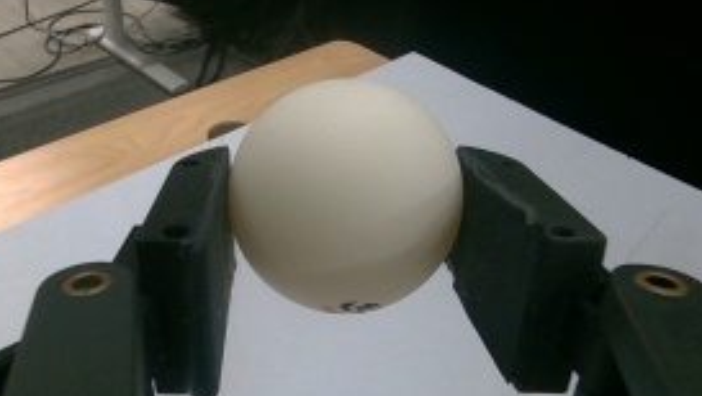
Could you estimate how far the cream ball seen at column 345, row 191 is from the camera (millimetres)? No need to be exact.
96 millimetres

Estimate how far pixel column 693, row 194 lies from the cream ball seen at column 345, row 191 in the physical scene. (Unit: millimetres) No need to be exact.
516 millimetres

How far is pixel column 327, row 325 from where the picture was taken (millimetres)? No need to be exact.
328 millimetres

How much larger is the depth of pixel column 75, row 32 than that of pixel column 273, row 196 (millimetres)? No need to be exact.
1975 millimetres

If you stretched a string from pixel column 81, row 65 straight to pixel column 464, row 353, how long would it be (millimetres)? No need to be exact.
1963 millimetres

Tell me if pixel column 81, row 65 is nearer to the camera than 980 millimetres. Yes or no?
No

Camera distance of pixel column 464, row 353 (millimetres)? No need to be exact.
329 millimetres

